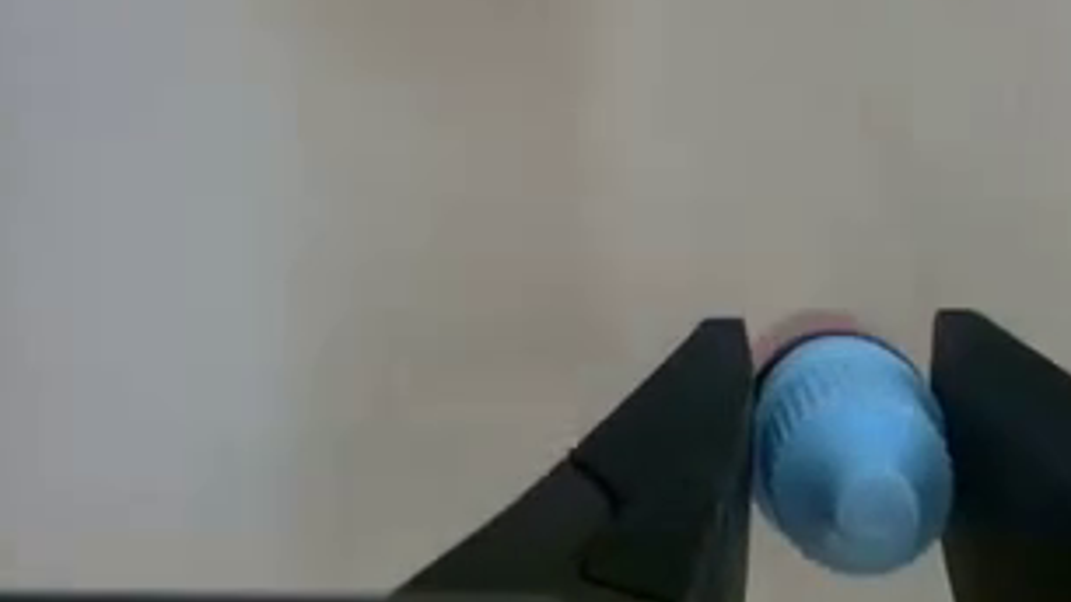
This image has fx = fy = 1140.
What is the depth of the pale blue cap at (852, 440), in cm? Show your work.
Actual span: about 1.9 cm
Edges: (852, 337), (852, 572)
Span in the image = 572 - 337 = 235 px
Distance = focal length * actual span / span in the image = 1140 * 1.9 / 235 = 9.2 cm
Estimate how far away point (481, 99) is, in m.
0.175
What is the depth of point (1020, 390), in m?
0.085
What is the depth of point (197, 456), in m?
0.165
